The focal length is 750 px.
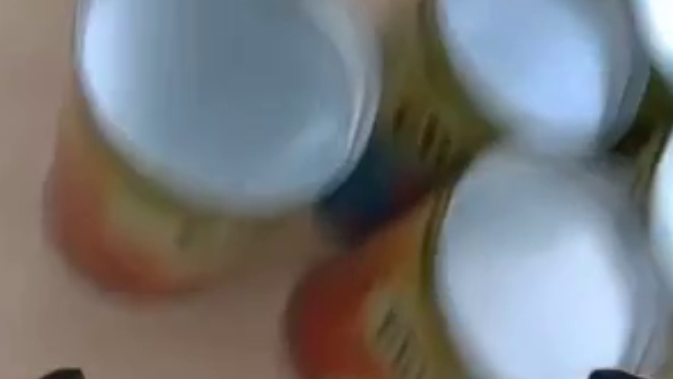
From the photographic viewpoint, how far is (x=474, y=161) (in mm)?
195

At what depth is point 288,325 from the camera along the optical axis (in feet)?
0.845

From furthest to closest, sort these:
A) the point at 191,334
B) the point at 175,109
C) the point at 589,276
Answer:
1. the point at 191,334
2. the point at 589,276
3. the point at 175,109

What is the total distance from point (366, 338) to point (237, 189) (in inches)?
2.92

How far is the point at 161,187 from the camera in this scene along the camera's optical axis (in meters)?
0.156

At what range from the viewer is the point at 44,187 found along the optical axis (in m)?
0.237

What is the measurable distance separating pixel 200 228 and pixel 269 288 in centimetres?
9.3

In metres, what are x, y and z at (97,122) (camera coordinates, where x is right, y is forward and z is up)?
(-0.050, 0.154, 0.014)

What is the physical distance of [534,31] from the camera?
21.7 cm

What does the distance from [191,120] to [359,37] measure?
49 millimetres

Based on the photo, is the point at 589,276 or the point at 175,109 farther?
the point at 589,276

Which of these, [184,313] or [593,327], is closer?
[593,327]

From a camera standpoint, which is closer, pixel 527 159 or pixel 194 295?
pixel 527 159

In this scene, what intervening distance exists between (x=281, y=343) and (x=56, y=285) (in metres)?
0.078

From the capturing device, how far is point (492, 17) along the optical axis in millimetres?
212

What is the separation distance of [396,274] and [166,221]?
61 mm

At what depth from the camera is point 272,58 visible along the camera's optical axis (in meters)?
0.170

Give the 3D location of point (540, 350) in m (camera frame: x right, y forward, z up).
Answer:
(0.049, 0.180, -0.039)

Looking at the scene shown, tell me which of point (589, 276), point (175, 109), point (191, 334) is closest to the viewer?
point (175, 109)

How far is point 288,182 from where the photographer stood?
0.527ft

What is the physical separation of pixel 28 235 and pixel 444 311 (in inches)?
5.34

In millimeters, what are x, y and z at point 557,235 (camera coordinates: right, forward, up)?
(56, 197, -12)

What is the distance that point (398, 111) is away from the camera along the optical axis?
0.222m
